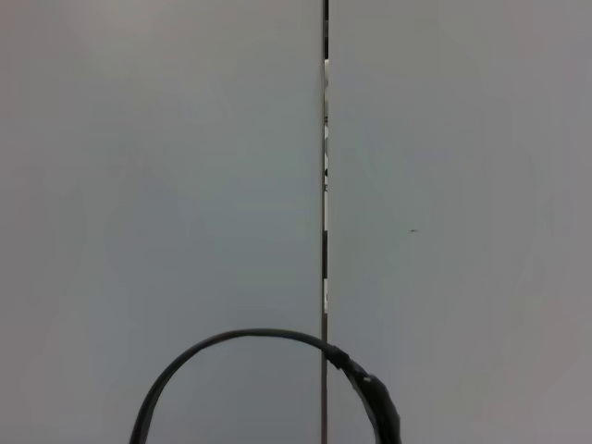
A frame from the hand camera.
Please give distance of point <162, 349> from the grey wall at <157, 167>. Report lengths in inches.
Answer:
Around 6.5 in, point to point.
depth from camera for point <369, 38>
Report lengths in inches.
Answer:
Around 19.5 in.
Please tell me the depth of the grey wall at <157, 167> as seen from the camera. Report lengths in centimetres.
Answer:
It's 51.5 cm away.
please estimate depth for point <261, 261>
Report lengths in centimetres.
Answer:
It's 49.6 cm away.
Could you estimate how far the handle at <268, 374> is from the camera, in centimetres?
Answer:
The depth is 49.0 cm.
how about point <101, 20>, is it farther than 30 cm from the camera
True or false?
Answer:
true
